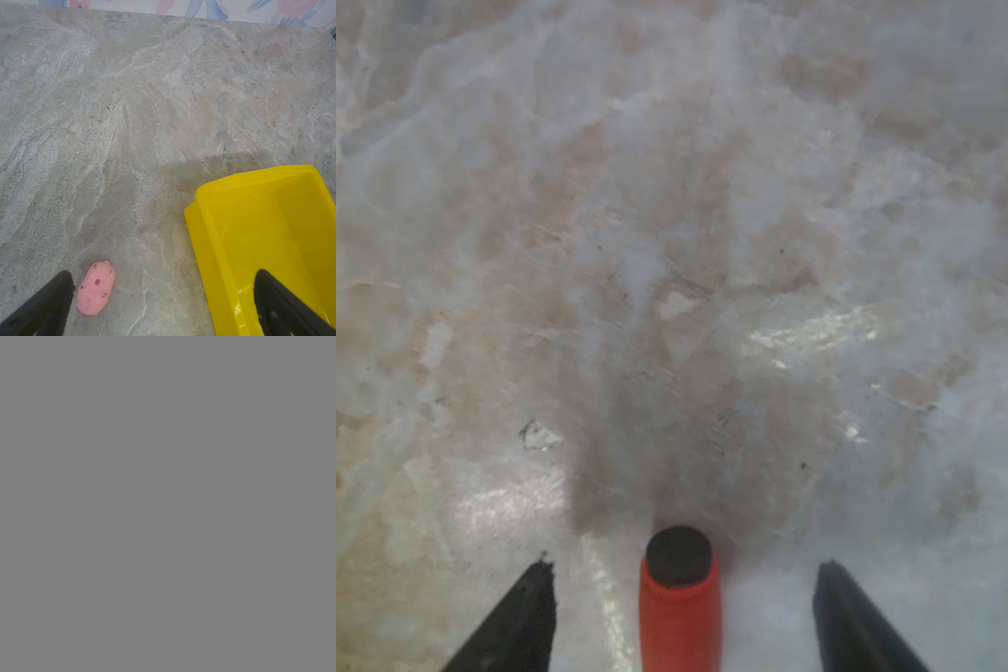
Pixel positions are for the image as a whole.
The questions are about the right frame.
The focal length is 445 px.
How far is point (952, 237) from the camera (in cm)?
9.2
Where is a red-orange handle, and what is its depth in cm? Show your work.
Location: (679, 632)
Endpoints: (639, 628), (722, 628)
Span in pixels = 722 - 639 = 83 px
Real span ≈ 1.9 cm
Depth = focal length · real span / span in pixels = 445 · 1.9 / 83 = 10.2 cm
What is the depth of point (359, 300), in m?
0.095
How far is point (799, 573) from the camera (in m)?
0.109
